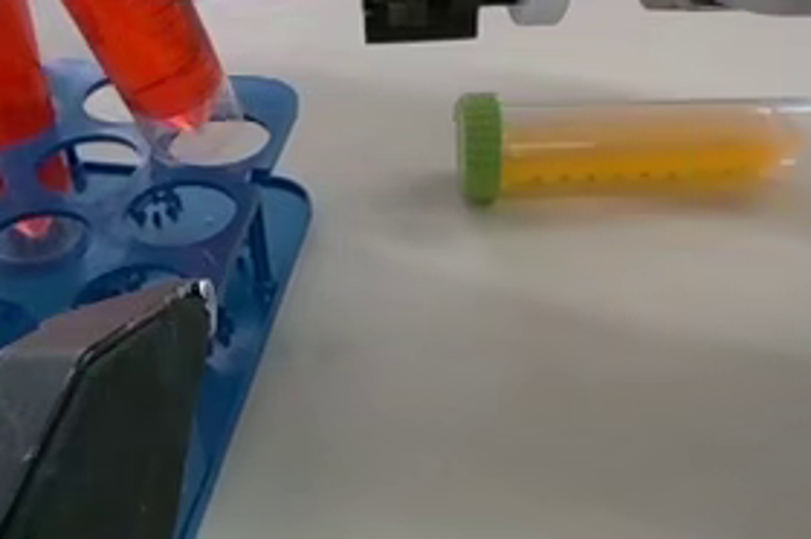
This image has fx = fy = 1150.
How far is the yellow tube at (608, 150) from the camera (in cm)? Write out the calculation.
True size ≈ 11.5 cm
Edge pixels: (459, 150), (797, 150)
Size in pixels = 797 - 459 = 338 px
Depth = focal length · true size / size in pixels = 1150 · 11.5 / 338 = 39.1 cm
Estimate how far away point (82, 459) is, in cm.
7.2
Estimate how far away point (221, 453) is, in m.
0.299
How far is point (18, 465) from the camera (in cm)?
6.7
